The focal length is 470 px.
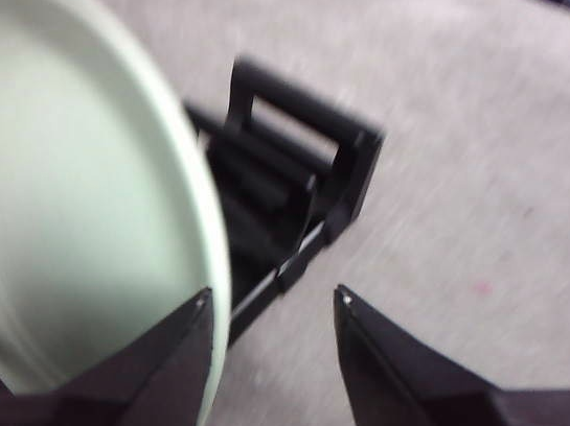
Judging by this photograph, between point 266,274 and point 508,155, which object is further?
point 508,155

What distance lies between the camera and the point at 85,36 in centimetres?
17.1

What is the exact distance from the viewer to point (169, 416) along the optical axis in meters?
0.076

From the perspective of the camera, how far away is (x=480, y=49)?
0.521 m

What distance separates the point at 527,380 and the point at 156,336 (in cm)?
25.6

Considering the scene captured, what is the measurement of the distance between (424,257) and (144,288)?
209mm

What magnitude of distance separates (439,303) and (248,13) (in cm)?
38.7

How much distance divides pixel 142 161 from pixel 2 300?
0.331 feet

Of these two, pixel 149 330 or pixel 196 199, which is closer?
pixel 149 330

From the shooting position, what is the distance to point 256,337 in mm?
280

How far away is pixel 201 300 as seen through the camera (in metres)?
0.114

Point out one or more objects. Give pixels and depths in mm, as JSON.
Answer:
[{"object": "plate rack", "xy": [298, 194], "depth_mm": 270}, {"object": "pale green plate", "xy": [58, 194], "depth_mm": 197}]

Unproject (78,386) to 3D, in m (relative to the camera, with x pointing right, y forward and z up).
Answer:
(-0.031, 0.072, -0.026)

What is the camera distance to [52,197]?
0.651ft

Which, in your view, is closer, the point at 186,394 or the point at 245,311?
the point at 186,394

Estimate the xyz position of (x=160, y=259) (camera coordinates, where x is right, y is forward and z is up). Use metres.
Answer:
(-0.047, 0.180, -0.018)

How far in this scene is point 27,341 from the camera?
211mm

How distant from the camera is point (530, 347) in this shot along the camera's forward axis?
292 mm
